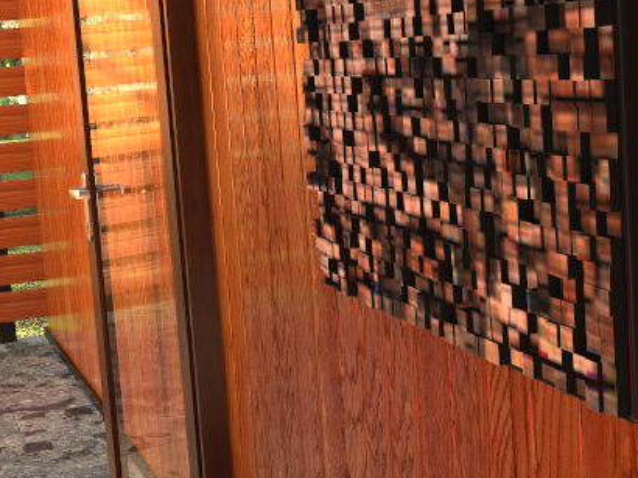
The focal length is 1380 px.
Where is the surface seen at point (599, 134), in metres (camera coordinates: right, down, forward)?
(0.27, -0.10, 1.36)

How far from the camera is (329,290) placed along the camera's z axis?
237cm

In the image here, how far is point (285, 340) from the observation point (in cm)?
266

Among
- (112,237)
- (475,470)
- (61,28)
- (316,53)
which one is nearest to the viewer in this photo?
(475,470)

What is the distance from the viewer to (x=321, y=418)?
250cm

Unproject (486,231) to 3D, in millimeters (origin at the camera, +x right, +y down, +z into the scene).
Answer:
(191, -9, 1605)

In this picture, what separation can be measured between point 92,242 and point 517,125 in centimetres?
239

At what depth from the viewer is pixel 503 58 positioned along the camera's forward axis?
4.90ft

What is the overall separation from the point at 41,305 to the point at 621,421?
504cm

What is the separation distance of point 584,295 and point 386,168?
0.53 metres

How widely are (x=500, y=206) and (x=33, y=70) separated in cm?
455

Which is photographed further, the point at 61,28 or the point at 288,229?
the point at 61,28

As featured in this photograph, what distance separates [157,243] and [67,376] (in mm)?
2410

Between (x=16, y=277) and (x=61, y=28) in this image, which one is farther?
(x=16, y=277)

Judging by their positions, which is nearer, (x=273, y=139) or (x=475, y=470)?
(x=475, y=470)

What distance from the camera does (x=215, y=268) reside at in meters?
3.13

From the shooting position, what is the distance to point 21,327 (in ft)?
30.0

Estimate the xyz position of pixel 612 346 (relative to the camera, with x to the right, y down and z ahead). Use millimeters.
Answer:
(282, 104, 1363)

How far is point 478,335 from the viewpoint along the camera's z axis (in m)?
1.65

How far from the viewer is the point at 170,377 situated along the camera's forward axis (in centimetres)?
336

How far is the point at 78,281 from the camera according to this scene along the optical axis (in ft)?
17.2

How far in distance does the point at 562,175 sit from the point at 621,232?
3.7 inches

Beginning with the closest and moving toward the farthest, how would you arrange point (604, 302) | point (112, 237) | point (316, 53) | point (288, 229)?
point (604, 302) < point (316, 53) < point (288, 229) < point (112, 237)
